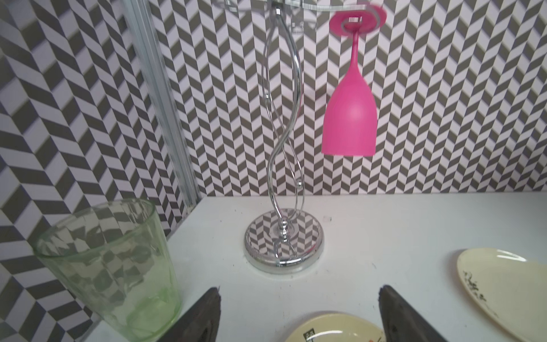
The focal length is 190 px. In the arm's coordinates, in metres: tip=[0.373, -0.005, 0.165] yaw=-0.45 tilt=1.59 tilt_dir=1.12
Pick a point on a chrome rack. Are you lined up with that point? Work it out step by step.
Chrome rack: pixel (284, 236)
Spot straight below the gripper: below the image
Gap right in the image ~ -0.015 m
Gap up in the image ~ 0.215 m
Image right, in the arm's axes = (cos(yaw), sin(yaw)) = (cos(-0.45), sin(-0.45)) = (0.900, -0.435)
Image up, in the arm's axes = (-sin(yaw), cos(yaw)) = (0.435, 0.900)
Move = gap right * image right + gap up * image up = -0.015 * (0.900, -0.435) + 0.215 * (0.435, 0.900) = (0.080, 0.200) m
Goal = tip + move = (0.373, -0.005) + (0.080, 0.200) = (0.453, 0.195) m
Length of the move = sqrt(0.080**2 + 0.200**2) = 0.215 m
Lined up (within 0.02 m)? 0.215 >= 0.02, so no
